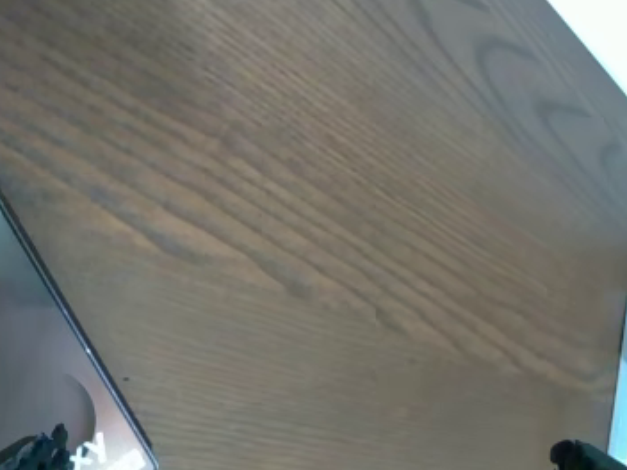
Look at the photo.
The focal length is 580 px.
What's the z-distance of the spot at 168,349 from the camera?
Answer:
Close to 30.4 cm.
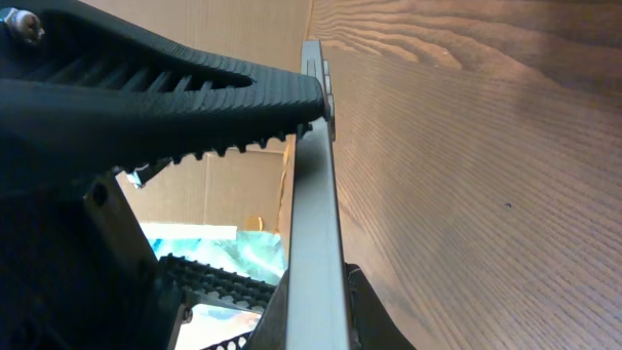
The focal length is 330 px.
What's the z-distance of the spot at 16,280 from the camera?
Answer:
Close to 8.6 cm.
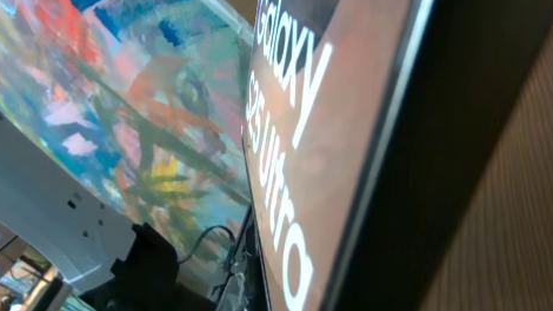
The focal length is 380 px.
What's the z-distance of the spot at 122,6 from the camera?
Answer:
Close to 85.1 cm.
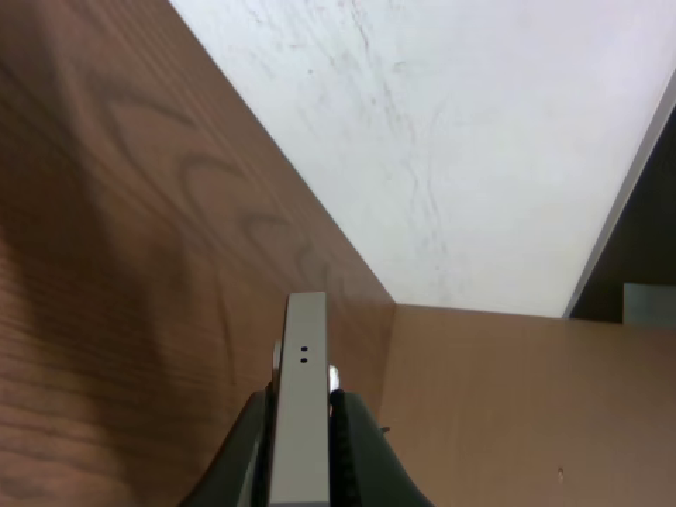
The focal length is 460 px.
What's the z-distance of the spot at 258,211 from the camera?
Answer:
Close to 49.6 cm.
